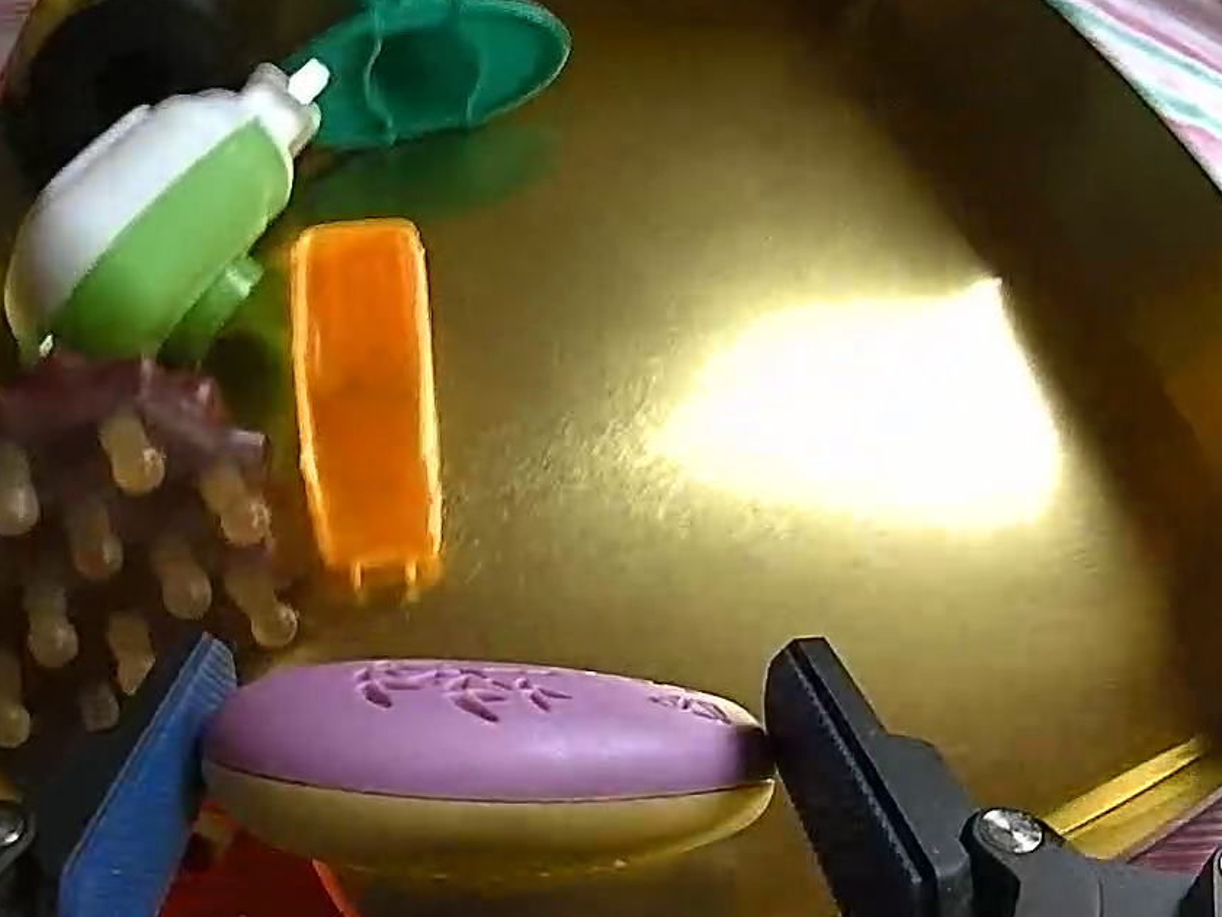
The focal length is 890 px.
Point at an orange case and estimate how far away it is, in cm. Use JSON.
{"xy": [362, 303], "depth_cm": 16.7}
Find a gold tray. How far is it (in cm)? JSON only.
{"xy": [847, 316], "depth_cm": 20.4}
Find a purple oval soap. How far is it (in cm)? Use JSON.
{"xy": [395, 730], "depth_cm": 9.2}
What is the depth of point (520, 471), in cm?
18.1
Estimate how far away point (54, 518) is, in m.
0.11
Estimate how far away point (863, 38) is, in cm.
27.3
